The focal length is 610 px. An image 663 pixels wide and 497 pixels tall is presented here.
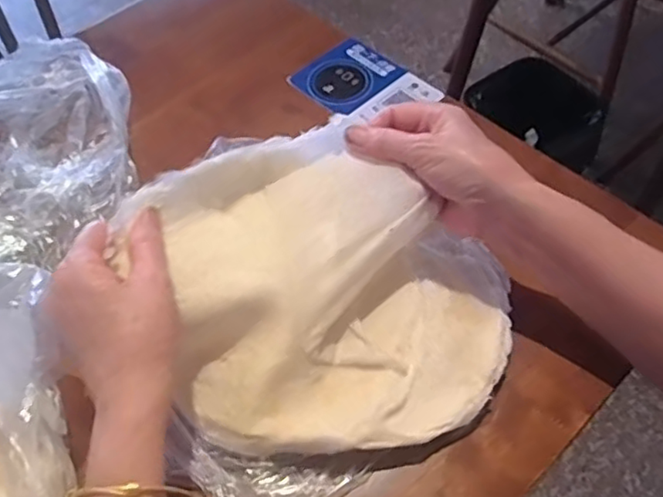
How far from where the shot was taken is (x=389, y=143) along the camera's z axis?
415 mm

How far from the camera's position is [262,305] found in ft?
1.237

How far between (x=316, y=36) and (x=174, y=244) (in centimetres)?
32.5

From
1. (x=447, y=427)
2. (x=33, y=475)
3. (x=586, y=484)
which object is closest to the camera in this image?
(x=33, y=475)

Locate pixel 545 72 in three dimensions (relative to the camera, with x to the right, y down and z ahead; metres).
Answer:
(0.439, -0.361, 1.316)

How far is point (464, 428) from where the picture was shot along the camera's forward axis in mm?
395

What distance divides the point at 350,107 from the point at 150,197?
0.256m

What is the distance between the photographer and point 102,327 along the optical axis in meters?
0.327

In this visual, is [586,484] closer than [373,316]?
No

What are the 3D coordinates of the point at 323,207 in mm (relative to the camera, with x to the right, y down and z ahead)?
(-6, -27, 409)

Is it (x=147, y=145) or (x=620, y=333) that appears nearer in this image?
(x=620, y=333)

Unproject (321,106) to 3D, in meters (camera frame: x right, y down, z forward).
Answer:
(-0.010, -0.131, 0.577)

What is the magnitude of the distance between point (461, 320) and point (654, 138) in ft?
4.141

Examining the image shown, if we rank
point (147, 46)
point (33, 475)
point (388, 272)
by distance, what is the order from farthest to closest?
point (147, 46)
point (388, 272)
point (33, 475)

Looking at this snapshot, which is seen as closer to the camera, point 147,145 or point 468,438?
point 468,438

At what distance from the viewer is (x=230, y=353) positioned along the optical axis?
39.2cm

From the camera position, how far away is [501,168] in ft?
1.293

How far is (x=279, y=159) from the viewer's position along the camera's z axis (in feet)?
1.368

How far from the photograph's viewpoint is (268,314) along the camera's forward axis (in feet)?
1.241

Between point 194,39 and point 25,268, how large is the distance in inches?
14.04

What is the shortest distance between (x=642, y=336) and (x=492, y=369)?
3.59 inches

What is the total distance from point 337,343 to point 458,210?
0.386ft

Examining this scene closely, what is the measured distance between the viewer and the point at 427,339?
0.419 metres
